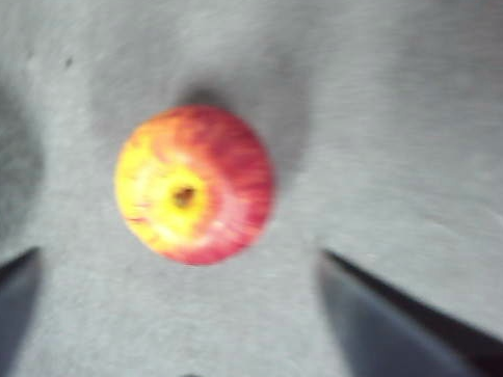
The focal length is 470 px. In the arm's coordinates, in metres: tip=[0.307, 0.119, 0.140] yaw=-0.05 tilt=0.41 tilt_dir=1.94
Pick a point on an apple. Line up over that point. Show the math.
Apple: pixel (194, 184)
Spot straight below the gripper: (210, 228)
Offset right in the image ≈ -0.007 m
Offset up in the image ≈ 0.019 m
Image right, in the arm's axes = (cos(yaw), sin(yaw)) = (cos(-0.05), sin(-0.05)) = (0.999, -0.050)
Image up, in the arm's axes = (-sin(yaw), cos(yaw)) = (0.050, 0.999)
Move = offset right × image right + offset up × image up = -0.007 × (0.999, -0.050) + 0.019 × (0.050, 0.999) = (-0.006, 0.019) m
New position = tip + move = (0.307, 0.119) + (-0.006, 0.019) = (0.301, 0.138) m
Length of the move = √((-0.006)² + 0.019²) = 0.01992 m
Lined up before moving (within 0.02 m)? 0.01992 < 0.02, so yes
